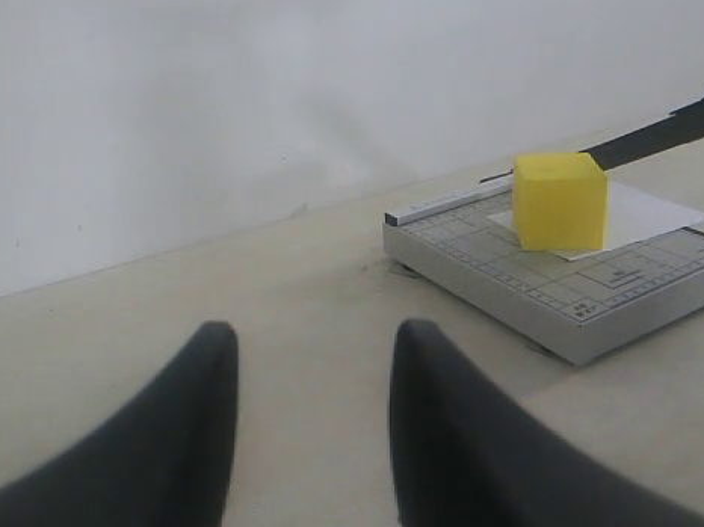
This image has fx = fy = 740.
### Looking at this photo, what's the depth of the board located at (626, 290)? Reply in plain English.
Around 53.4 cm.

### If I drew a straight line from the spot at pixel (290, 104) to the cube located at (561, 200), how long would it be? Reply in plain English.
Looks like 28.5 cm.

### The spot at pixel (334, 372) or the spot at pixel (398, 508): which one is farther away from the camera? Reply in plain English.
The more distant is the spot at pixel (334, 372).

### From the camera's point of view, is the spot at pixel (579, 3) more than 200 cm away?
no

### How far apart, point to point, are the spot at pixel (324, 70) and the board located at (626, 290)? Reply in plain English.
I'd say 35.8 cm.

